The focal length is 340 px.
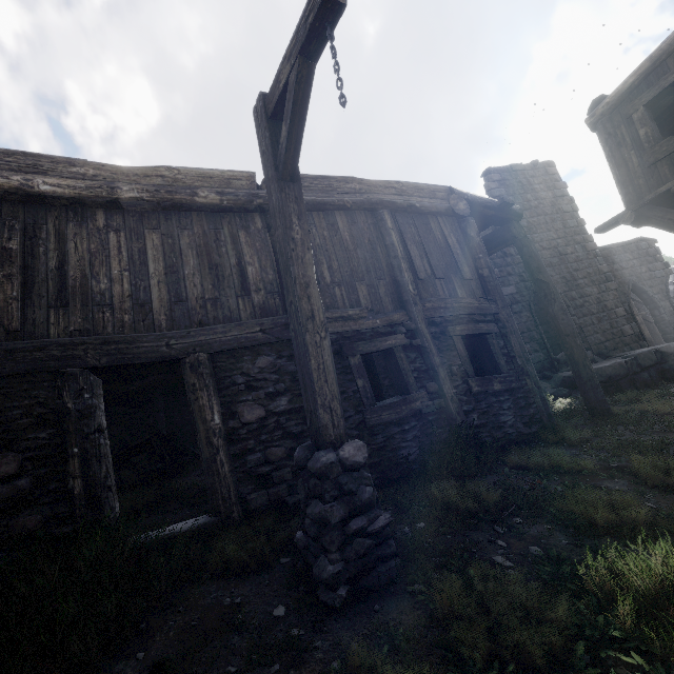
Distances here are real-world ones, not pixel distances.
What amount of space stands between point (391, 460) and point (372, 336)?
2185mm

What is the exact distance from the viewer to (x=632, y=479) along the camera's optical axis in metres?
4.68

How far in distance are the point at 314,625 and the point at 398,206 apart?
7.10 m

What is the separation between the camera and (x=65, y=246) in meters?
4.73

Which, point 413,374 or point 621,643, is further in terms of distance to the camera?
point 413,374

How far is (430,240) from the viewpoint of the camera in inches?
297

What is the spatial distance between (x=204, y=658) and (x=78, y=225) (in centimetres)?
539

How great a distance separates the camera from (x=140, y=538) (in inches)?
150

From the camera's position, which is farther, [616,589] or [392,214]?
[392,214]

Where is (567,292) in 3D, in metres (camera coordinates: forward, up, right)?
(14.66, 1.95, 10.01)

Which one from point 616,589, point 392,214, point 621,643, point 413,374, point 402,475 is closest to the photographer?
point 621,643

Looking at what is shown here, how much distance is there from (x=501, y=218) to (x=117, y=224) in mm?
8776

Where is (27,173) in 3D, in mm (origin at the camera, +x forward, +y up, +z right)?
(4785, 2325, -4389)

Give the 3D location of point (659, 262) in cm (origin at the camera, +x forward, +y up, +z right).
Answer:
(1808, 398, 1732)

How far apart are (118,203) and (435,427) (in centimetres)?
638

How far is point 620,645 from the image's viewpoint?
214 cm

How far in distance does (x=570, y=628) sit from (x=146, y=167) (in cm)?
739

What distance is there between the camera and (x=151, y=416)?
10.3 m

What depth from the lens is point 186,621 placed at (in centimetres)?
283

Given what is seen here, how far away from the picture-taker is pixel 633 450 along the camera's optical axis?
18.4ft

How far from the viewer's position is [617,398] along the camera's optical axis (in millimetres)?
9656

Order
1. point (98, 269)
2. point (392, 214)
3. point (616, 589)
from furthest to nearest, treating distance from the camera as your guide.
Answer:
point (392, 214), point (98, 269), point (616, 589)
